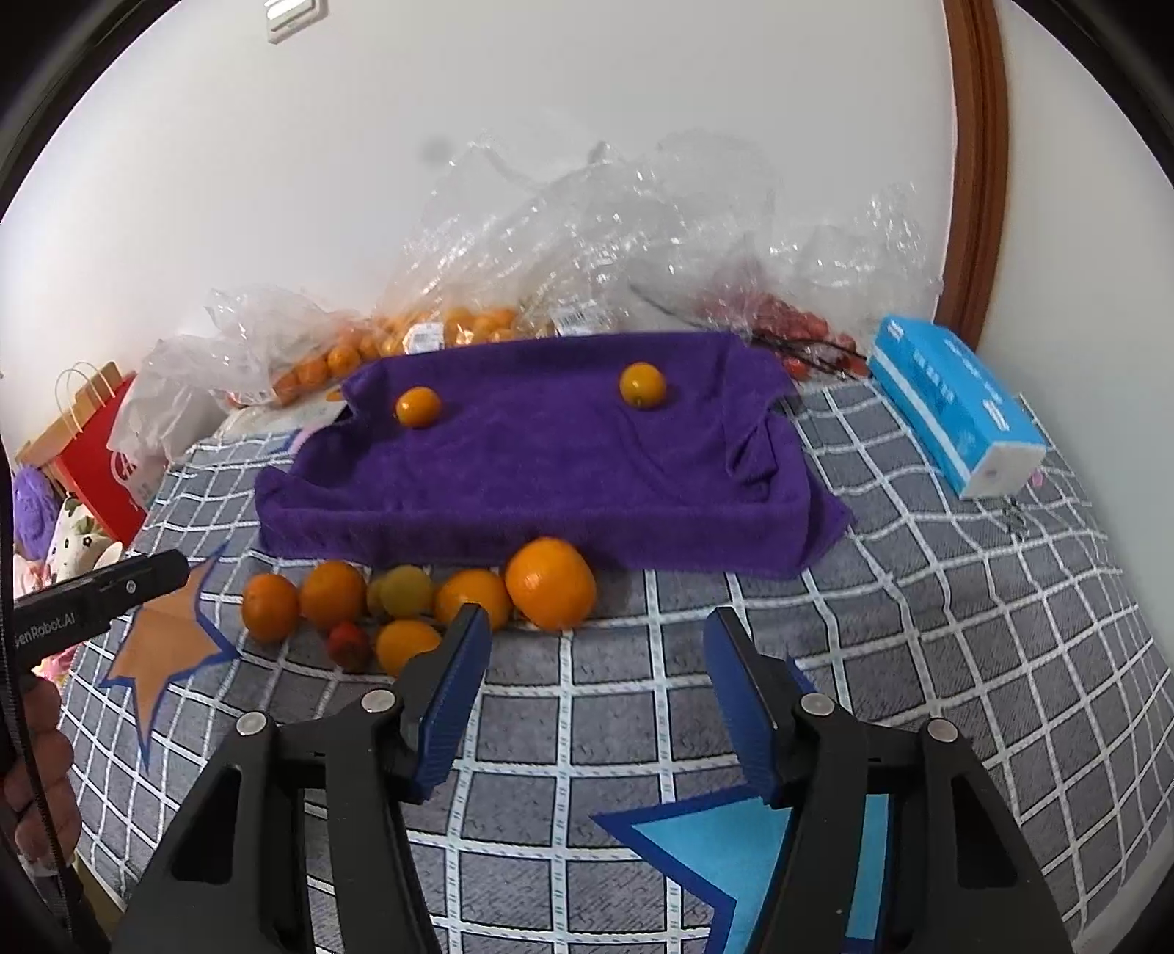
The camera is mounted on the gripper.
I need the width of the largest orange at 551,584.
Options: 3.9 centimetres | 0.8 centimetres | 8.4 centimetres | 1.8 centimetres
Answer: 3.9 centimetres
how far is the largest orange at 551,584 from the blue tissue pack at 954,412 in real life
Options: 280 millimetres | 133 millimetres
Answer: 280 millimetres
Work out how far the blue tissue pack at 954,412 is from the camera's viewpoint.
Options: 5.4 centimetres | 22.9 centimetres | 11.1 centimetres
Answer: 22.9 centimetres
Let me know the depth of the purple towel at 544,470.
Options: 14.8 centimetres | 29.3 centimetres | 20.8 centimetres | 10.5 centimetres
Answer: 29.3 centimetres
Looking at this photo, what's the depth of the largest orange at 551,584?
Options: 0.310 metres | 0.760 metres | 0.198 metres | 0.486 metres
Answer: 0.198 metres
